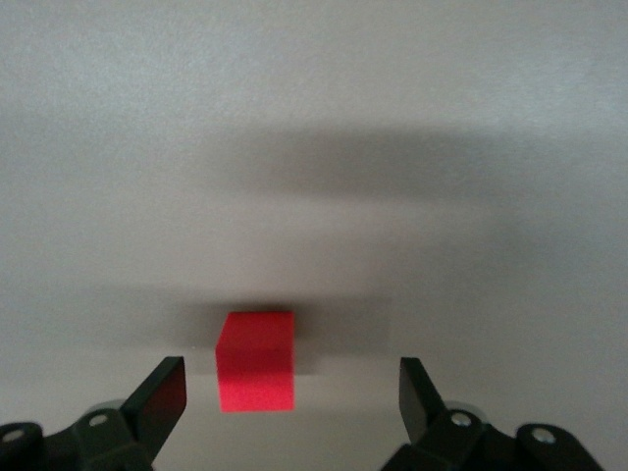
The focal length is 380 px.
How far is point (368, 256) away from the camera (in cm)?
18.0

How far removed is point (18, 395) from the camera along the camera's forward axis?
7.88 inches

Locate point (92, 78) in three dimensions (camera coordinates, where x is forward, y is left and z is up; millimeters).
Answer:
(158, 94, 67)

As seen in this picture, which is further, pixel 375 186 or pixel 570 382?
pixel 570 382

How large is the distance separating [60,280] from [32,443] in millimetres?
105

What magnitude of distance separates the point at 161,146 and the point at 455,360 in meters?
0.177

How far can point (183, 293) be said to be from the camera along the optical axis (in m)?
0.185

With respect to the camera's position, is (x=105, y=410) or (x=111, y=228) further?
(x=111, y=228)

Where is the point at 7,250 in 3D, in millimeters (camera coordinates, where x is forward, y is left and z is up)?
(178, 146, -5)

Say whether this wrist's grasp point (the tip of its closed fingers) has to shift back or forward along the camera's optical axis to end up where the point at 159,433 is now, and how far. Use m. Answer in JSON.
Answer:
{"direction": "back", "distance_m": 0.037}

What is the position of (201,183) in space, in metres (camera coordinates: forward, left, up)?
(0.169, 0.051, 0.025)

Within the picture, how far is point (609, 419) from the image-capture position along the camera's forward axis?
209mm

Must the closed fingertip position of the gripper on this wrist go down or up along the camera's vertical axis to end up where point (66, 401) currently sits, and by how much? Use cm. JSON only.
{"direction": "down", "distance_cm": 2.5}

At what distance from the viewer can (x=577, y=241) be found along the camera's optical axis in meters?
0.179

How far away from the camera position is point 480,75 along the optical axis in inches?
6.20

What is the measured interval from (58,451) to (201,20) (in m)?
0.156

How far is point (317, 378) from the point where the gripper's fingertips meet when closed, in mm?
38

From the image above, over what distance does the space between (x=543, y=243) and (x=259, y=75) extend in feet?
0.493

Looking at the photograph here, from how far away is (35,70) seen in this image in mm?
157

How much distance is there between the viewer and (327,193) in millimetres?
171

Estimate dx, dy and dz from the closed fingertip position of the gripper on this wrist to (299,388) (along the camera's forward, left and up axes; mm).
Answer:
(37, -1, -16)

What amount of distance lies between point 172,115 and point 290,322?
10.7 cm

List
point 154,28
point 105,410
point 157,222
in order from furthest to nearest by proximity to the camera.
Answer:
point 157,222, point 154,28, point 105,410

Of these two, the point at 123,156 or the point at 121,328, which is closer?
the point at 123,156

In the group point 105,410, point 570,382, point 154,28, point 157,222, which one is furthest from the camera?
point 570,382

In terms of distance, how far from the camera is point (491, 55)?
0.155 m

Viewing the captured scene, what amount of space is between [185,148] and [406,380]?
0.130 metres
